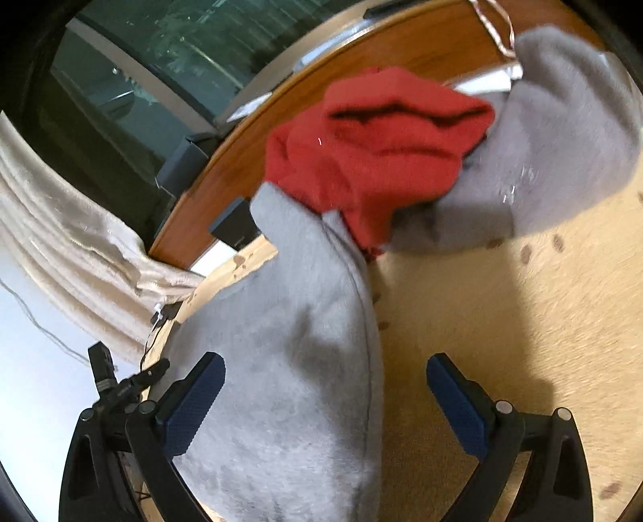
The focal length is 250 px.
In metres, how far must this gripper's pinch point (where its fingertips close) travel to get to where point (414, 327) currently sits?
0.051

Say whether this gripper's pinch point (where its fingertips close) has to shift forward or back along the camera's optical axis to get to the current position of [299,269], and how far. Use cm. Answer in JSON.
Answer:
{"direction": "forward", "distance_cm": 6.5}

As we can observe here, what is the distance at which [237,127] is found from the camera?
293mm

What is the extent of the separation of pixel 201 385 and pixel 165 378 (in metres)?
0.355

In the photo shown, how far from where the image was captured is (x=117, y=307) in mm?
650

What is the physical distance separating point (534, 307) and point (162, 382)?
0.476m

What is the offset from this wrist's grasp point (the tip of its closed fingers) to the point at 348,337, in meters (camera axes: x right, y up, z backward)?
(0.011, 0.005, -0.008)

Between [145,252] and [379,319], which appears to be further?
[145,252]

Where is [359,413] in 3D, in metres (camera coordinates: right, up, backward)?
(0.016, -0.064, -0.107)

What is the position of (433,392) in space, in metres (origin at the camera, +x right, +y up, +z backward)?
(0.047, -0.048, -0.094)

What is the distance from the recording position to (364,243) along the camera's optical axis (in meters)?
0.171

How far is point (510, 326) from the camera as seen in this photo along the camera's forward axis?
0.310 ft

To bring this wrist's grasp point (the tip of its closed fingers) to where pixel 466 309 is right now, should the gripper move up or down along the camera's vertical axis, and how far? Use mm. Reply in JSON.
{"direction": "up", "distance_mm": 21}

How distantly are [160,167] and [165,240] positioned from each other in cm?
43.4

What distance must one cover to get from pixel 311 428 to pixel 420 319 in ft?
0.287

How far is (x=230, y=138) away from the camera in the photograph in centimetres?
30.3

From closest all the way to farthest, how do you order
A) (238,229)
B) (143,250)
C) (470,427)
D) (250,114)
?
1. (470,427)
2. (250,114)
3. (238,229)
4. (143,250)

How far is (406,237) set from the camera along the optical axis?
0.158 metres

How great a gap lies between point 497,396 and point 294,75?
0.374 metres

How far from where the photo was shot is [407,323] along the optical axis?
139mm

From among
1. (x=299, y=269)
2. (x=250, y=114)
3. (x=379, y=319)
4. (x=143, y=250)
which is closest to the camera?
(x=379, y=319)

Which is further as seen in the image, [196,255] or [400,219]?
[196,255]

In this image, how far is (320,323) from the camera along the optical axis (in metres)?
0.162

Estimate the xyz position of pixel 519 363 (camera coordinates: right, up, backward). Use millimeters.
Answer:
(87, -37, -81)

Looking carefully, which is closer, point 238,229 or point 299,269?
point 299,269

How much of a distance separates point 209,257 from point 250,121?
0.333 metres

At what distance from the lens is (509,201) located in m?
0.104
